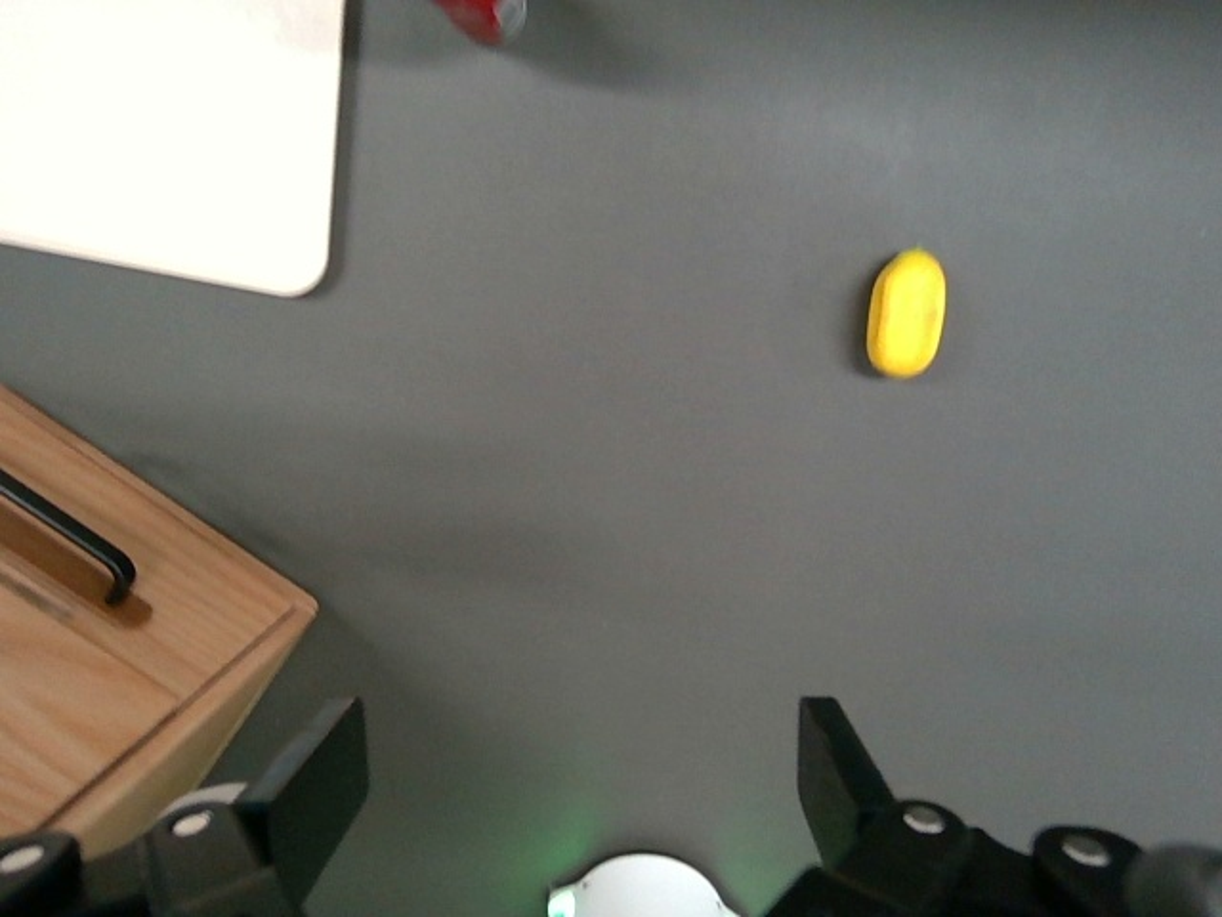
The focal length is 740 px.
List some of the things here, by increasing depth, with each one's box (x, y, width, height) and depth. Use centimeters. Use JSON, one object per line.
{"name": "wooden box", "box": [0, 388, 317, 468], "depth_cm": 43.0}
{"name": "yellow oval object", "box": [867, 248, 78, 130], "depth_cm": 48.6}
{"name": "white board", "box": [0, 0, 344, 296], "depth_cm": 52.5}

